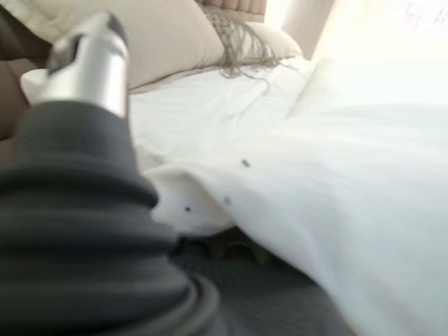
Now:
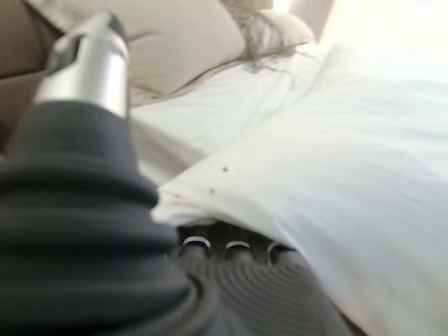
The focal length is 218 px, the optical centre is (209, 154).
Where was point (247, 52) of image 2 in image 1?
[225, 59]
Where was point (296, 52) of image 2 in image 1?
[280, 64]
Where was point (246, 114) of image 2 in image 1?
[207, 114]
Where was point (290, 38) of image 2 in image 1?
[275, 50]
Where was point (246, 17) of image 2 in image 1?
[227, 24]
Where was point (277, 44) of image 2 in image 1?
[259, 54]
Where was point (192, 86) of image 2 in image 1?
[157, 85]
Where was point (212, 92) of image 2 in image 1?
[177, 92]
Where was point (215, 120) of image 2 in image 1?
[170, 117]
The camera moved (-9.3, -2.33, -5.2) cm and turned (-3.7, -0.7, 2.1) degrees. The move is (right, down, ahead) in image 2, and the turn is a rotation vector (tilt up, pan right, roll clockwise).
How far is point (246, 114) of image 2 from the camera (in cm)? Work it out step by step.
Same point in image 1: (207, 114)
Lens distortion: small
Corrected for the turn = (207, 114) rotated by (3.7, 0.7, -2.1) degrees = (208, 99)
Parallax in x = 208 - 246 = -38 px
Pixels from centre = 208 - 209 = -1 px
Depth = (focal length · move right - pixels from centre · move ahead) / parallax = (218 · (-9.3) - (-1) · (-5.2)) / (-38) = (-2027.4 - 5.2) / (-38) = -2032.6 / (-38) = 53.5 cm
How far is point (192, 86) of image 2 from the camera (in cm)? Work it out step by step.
Same point in image 1: (157, 85)
Lens distortion: small
Corrected for the turn = (157, 85) rotated by (3.7, 0.7, -2.1) degrees = (156, 71)
Parallax in x = 156 - 192 = -36 px
Pixels from centre = 156 - 209 = -53 px
Depth = (focal length · move right - pixels from centre · move ahead) / parallax = (218 · (-9.3) - (-53) · (-5.2)) / (-36) = (-2027.4 - 275.6) / (-36) = -2303 / (-36) = 64.0 cm
